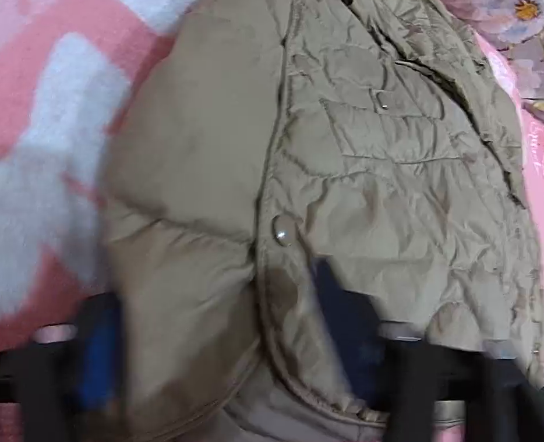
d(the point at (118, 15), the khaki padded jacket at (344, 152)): 13 cm.
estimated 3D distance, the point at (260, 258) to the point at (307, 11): 15 cm.
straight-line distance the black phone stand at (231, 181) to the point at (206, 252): Not in frame.
